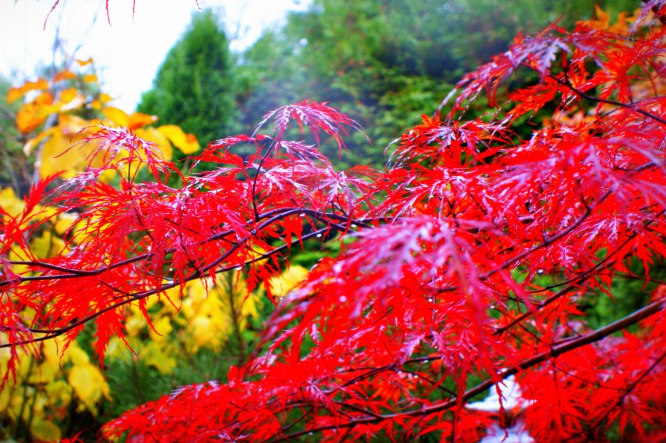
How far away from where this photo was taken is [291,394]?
122cm

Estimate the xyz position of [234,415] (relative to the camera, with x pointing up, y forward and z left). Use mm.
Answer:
(-446, 1313, 226)

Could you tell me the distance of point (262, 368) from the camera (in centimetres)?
144

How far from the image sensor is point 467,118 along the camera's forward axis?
4.25 metres

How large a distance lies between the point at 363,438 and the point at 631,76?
5.67 feet

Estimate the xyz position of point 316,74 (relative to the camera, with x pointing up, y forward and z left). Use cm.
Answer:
(141, 561, 16)

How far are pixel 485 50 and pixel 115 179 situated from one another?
3276 millimetres

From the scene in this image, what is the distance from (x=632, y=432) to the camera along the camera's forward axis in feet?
7.77

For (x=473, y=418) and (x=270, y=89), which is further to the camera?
(x=270, y=89)

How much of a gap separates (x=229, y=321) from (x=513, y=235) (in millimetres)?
1756

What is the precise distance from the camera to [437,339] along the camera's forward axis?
1.01m

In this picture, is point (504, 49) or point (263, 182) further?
point (504, 49)

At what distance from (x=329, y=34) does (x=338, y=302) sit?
17.2ft

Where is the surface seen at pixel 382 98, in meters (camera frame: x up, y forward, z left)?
(1.04, 4.93, -0.42)

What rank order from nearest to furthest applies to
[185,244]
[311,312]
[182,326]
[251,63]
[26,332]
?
[311,312] < [26,332] < [185,244] < [182,326] < [251,63]

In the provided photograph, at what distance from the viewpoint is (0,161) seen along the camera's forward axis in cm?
365

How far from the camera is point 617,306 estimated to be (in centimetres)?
311

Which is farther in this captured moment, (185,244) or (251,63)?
(251,63)

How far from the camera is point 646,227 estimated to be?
1155mm

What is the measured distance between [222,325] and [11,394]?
92 cm

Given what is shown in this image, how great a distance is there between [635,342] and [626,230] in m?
0.82

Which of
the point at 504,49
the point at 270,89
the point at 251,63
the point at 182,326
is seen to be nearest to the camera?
the point at 182,326

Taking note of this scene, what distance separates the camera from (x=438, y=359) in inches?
50.3
